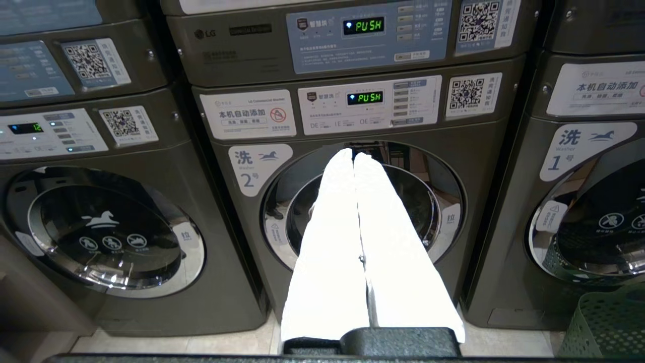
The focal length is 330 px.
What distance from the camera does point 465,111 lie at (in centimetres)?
69.5

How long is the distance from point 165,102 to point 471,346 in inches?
48.87

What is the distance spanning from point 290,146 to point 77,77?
0.44 m

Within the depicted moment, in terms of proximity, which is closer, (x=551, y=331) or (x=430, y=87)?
(x=430, y=87)

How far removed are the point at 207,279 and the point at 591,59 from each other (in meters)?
1.13

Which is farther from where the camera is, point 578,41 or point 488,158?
point 488,158

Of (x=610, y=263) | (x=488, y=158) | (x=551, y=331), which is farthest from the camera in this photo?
(x=551, y=331)

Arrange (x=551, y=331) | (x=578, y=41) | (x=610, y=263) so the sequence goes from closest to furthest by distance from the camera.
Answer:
1. (x=578, y=41)
2. (x=610, y=263)
3. (x=551, y=331)

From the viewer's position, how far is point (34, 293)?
3.793 ft

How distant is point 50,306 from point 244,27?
129.4 centimetres

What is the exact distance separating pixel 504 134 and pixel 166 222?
0.91 meters

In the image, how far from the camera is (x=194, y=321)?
1233mm

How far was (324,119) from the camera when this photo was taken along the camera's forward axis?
69.3cm

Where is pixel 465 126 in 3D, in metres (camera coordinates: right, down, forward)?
(0.305, -0.125, 0.719)

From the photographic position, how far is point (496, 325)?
3.908 feet

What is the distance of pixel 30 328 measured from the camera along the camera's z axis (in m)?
1.32

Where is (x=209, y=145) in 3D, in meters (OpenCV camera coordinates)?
(-0.291, -0.098, 0.840)

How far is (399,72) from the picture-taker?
63.0 centimetres

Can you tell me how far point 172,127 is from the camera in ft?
2.44

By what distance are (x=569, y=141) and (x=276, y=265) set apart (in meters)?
0.81

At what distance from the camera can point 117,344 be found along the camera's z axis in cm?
131.3

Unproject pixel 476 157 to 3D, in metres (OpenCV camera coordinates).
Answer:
(0.353, -0.064, 0.772)

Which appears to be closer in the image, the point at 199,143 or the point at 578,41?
the point at 578,41
